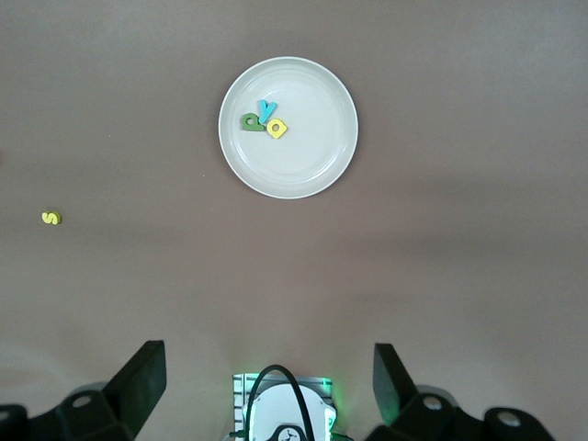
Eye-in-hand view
Q1. How far does the camera sit from the beige plate at pixel (322, 161)? Measure in inches. Round it.
A1. 21

Q2. How far off is the point at (393, 263) from whoever took this picture? Measure in inches. Round it.
A2. 24

Q3. How far apart, point to point, are the point at (564, 60) and the beige plate at pixel (322, 161)? Measure in inches. Round it.
A3. 14

Q4. How far does the camera sit from the point at (2, 220)? Measure in inches. Round it.
A4. 23

